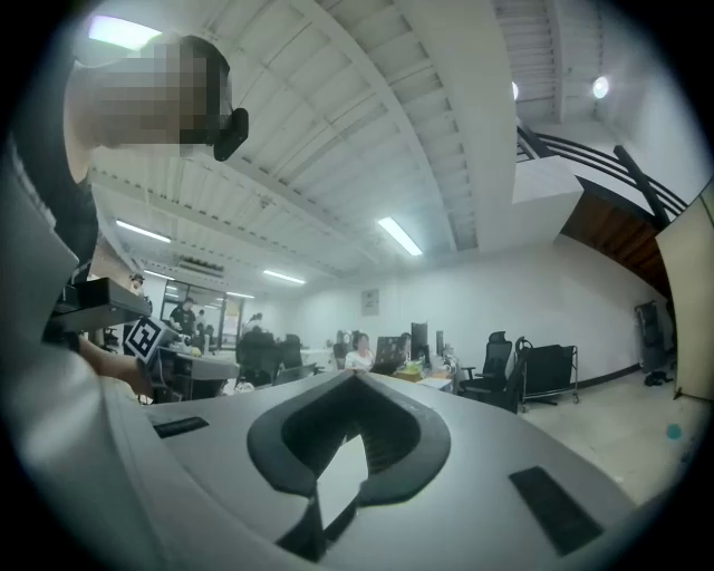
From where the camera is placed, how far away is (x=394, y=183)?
214.5 centimetres

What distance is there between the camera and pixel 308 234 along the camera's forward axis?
3449mm

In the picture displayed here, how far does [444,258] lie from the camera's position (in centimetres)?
365.5

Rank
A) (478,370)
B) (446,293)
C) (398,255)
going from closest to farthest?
(478,370) < (446,293) < (398,255)

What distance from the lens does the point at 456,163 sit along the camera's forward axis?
1.703m

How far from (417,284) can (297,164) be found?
332.7cm

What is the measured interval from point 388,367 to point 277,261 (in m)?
4.311

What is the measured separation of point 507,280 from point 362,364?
10.669 ft

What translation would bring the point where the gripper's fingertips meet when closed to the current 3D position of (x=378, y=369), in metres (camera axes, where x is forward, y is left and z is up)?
(1.498, -0.232, -0.770)

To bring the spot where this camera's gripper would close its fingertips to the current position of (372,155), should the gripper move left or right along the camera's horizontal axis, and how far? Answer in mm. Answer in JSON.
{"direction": "right", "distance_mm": 196}

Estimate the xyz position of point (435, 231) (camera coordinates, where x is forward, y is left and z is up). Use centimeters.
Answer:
(316.8, -161.2, 115.8)

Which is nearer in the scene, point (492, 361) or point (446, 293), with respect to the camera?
point (492, 361)

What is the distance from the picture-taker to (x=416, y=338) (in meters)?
1.767

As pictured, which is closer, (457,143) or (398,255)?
(457,143)

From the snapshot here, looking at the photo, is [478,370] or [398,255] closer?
[478,370]

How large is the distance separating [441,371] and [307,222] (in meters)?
3.259

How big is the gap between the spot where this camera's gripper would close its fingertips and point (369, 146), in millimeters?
2283

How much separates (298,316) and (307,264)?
75.86 inches

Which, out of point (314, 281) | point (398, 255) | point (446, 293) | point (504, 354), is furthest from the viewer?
point (314, 281)

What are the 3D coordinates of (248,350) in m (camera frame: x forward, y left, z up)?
(1.782, 1.311, -0.758)

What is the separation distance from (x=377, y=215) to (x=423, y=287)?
1.929m

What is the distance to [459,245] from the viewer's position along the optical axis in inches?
138.01

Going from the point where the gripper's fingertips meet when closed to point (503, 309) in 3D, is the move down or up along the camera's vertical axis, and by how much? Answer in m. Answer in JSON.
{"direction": "down", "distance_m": 0.363}

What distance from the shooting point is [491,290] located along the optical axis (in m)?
2.910

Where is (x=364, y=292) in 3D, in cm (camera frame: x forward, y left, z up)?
(455.0, -21.1, -12.4)

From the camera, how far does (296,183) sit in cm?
214.4

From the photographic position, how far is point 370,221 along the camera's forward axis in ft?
9.927
